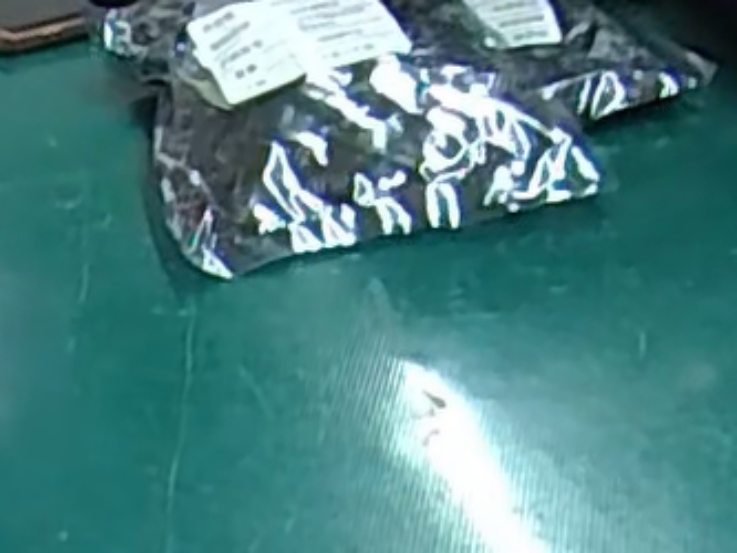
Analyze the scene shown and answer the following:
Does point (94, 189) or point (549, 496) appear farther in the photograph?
point (94, 189)

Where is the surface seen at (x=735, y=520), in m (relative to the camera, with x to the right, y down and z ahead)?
(0.092, 0.062, 0.347)

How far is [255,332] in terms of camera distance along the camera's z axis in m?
0.407

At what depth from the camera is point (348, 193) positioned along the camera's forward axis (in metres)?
0.447

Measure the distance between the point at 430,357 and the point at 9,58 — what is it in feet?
0.847

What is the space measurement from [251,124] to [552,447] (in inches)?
6.38

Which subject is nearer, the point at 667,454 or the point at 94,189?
the point at 667,454

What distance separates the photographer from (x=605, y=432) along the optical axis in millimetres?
372

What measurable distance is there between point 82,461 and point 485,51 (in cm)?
22.0

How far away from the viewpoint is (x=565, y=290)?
0.419 meters

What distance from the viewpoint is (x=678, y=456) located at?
36.3 centimetres

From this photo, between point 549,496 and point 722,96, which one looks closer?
point 549,496

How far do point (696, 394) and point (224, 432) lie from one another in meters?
0.132

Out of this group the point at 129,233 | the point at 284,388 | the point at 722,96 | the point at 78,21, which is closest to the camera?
the point at 284,388

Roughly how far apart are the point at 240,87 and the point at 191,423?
0.471 feet

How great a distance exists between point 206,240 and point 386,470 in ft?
0.379

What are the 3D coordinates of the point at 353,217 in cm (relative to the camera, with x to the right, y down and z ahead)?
(-0.5, -1.9, 44.4)

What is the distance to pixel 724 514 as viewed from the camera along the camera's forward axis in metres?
0.348

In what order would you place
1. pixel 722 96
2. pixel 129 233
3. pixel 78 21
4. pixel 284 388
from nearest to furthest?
pixel 284 388 → pixel 129 233 → pixel 722 96 → pixel 78 21

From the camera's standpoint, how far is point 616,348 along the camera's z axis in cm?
39.8

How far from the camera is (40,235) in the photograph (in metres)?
0.449

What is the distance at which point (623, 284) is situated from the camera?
0.419 m

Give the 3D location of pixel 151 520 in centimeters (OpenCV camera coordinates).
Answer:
(-5.6, 6.3, 34.4)
